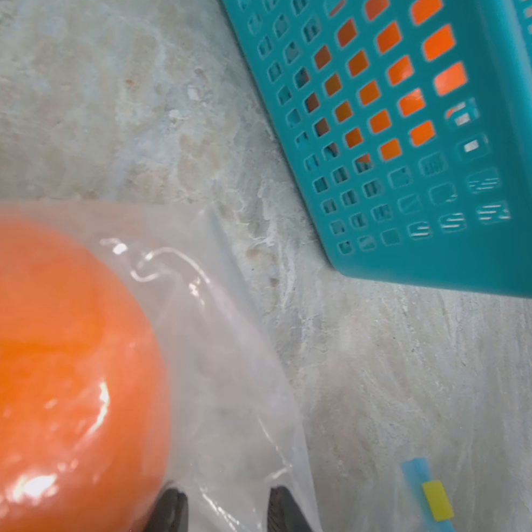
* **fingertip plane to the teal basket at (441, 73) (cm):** 6.7
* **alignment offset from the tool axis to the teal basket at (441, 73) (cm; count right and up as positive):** [6.6, 9.3]
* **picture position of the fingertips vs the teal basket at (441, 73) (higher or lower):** lower
